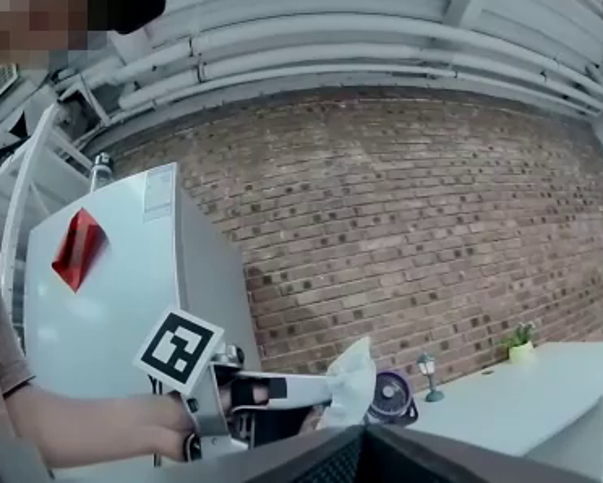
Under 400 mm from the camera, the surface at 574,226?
No
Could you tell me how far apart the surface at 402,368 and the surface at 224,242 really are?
About 858 mm, straight-line.
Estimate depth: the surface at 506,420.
Close to 366 mm.
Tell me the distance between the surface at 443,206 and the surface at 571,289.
Approximately 979 mm.
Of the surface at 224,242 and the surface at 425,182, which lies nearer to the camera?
The surface at 224,242 sits closer.
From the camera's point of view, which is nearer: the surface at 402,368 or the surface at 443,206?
Going with the surface at 402,368.
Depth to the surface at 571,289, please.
It's roughly 885 mm from the lens.
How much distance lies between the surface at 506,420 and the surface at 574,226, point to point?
I'd say 1572 mm.
